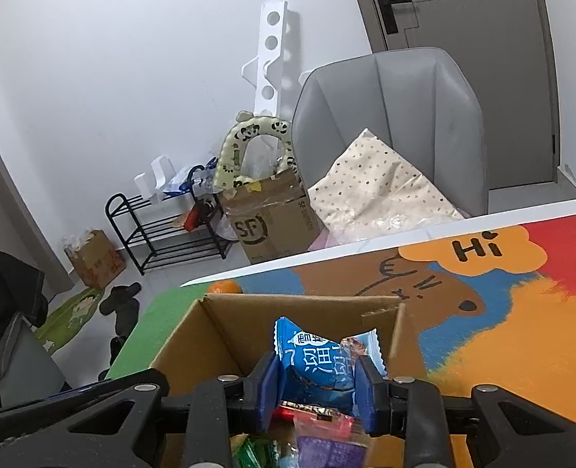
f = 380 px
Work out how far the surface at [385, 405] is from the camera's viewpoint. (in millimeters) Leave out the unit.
91
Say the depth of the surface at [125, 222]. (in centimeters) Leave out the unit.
230.5
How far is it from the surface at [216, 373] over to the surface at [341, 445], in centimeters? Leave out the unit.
13.1
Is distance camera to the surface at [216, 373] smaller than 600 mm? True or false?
True
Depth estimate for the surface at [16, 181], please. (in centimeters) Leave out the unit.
216.5
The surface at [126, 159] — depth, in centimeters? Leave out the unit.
208.8
